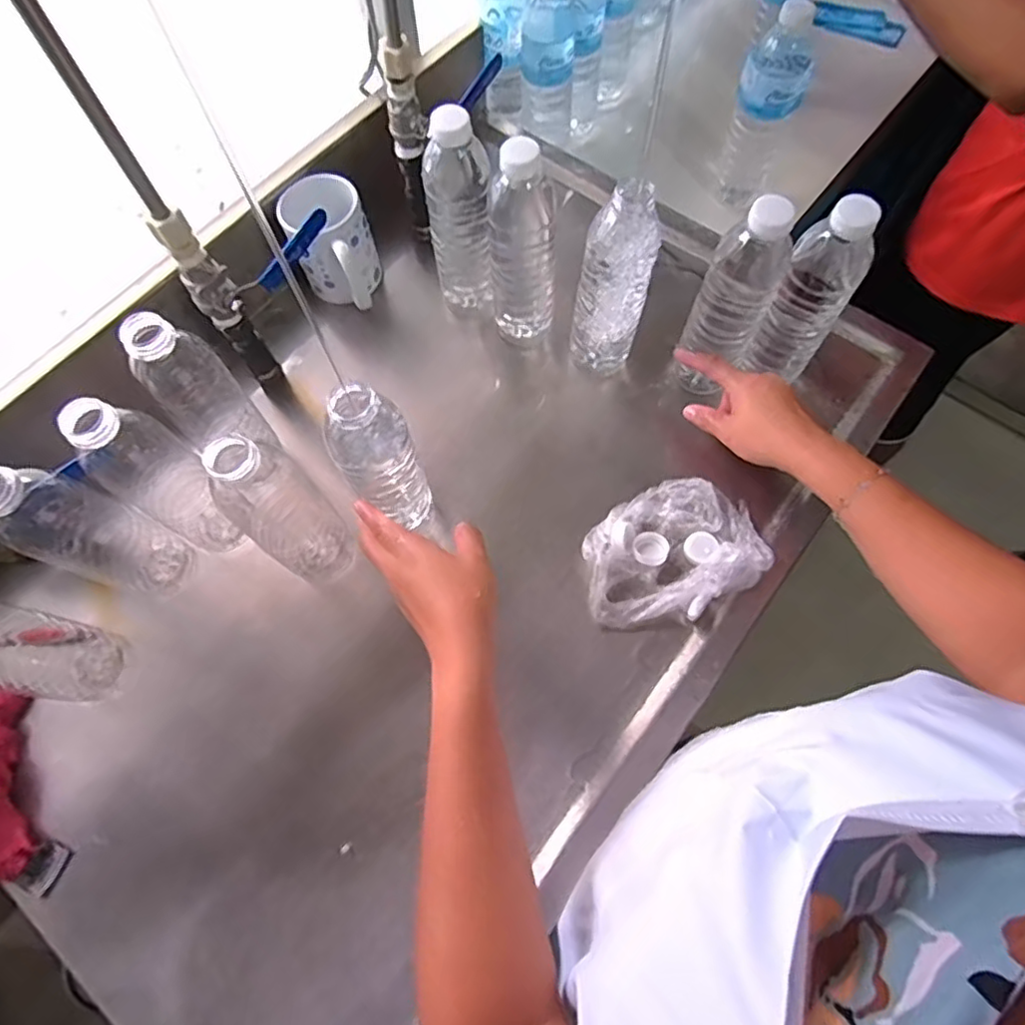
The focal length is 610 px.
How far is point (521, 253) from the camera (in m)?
0.530
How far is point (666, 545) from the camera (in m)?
0.539
